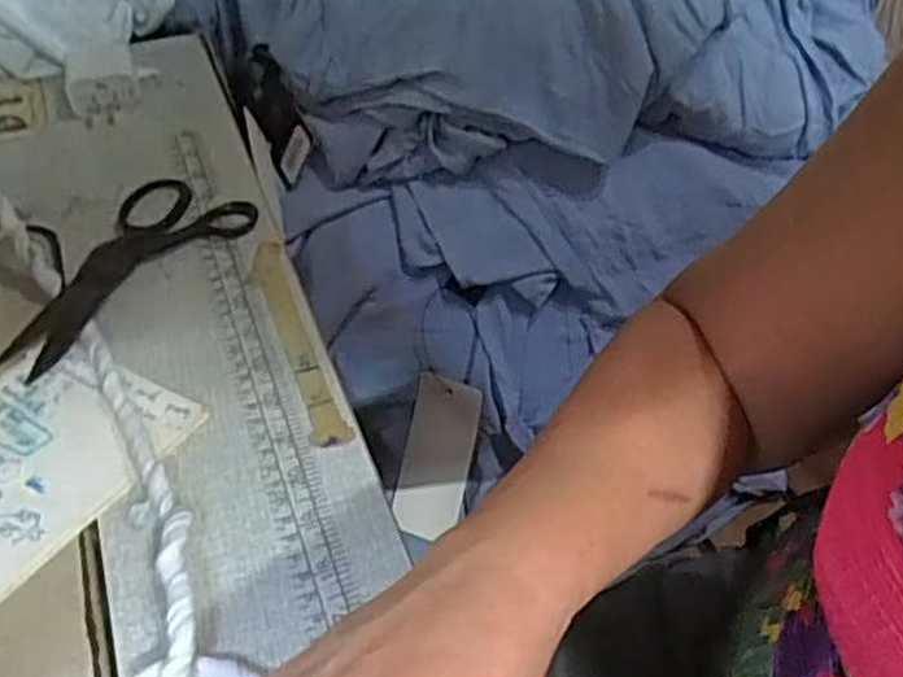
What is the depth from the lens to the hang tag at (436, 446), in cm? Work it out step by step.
Edge pixels: (456, 381), (420, 539)
Real span across the view ≈ 11.2 cm
Span in pixels = √((456 − 420)² + (539 − 381)²) = 162 px
Focal length ≈ 890 px
Depth = focal length × real span ÷ span in pixels = 890 × 11.2 ÷ 162 = 61.5 cm
